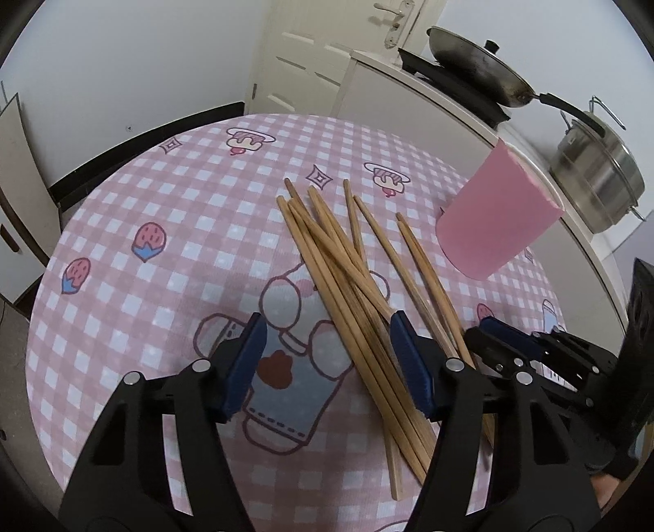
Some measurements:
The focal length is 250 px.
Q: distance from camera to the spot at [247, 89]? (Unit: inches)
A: 52.2
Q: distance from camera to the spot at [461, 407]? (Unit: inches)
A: 2.2
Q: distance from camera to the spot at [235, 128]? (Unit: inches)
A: 9.4
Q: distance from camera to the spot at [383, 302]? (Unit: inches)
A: 6.1
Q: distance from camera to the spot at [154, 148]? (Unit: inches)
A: 7.5
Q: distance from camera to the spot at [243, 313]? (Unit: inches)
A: 5.4
